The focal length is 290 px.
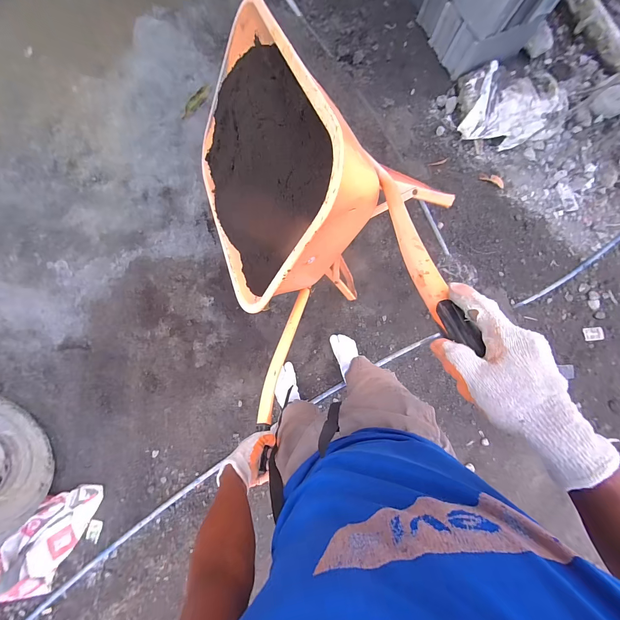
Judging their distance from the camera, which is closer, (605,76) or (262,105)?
(262,105)

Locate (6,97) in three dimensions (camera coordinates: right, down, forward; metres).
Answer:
(-1.416, -0.991, 1.336)

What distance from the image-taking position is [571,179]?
1.43 m

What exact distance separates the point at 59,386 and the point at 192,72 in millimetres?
1594

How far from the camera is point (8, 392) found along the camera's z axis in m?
1.22

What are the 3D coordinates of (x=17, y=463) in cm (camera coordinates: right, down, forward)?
(-110.9, 58.2, 108.6)

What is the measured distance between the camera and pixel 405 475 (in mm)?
303

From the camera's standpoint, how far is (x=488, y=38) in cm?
124.6

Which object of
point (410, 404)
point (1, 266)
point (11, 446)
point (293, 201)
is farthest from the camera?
point (1, 266)

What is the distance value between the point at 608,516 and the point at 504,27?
70.86 inches

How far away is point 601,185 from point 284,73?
1.68 metres

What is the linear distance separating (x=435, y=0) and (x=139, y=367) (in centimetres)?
216.1

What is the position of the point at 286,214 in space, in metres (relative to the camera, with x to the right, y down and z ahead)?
(-0.061, -0.253, 0.755)

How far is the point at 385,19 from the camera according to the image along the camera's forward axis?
147.3 cm

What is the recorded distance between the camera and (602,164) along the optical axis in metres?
1.41

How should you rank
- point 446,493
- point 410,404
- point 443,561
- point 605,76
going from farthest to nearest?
point 605,76
point 410,404
point 446,493
point 443,561

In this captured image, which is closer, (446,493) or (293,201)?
(446,493)

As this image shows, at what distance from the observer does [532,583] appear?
0.536 ft

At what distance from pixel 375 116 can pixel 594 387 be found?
67.87 inches

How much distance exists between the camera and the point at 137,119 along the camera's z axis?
1.38m

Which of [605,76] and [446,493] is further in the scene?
[605,76]

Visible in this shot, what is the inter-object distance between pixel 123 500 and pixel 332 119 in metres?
1.58

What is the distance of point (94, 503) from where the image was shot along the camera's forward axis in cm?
120.2
